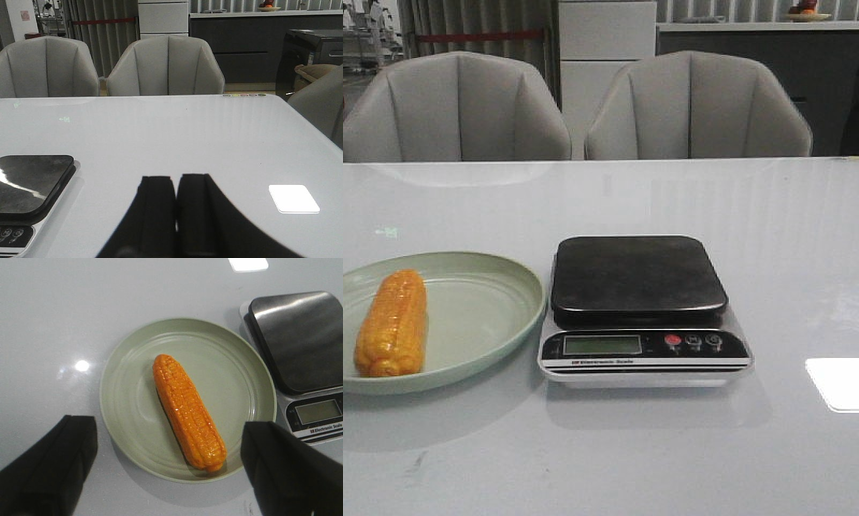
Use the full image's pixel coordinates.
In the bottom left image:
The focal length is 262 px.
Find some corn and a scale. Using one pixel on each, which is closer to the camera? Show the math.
Corn: pixel (187, 411), depth ≈ 26.8 cm
Scale: pixel (300, 344), depth ≈ 32.9 cm
Compare the depths: 26.8 < 32.9
Closer to the camera: corn
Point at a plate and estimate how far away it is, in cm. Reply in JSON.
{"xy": [129, 419], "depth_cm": 28.9}
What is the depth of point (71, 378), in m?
0.312
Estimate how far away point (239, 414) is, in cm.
31.0
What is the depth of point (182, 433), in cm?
26.1
